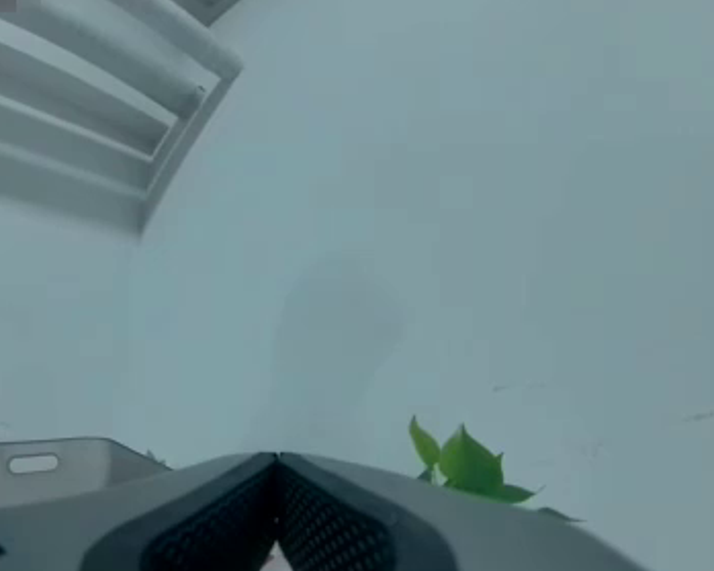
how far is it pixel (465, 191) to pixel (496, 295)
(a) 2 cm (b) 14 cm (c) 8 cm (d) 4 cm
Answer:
b
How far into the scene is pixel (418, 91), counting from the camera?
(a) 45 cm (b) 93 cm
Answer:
a
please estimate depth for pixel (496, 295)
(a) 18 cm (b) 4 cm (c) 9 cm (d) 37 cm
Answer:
d
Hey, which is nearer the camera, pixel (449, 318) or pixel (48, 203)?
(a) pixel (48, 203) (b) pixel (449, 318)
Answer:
b
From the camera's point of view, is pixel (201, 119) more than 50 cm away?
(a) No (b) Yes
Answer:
b
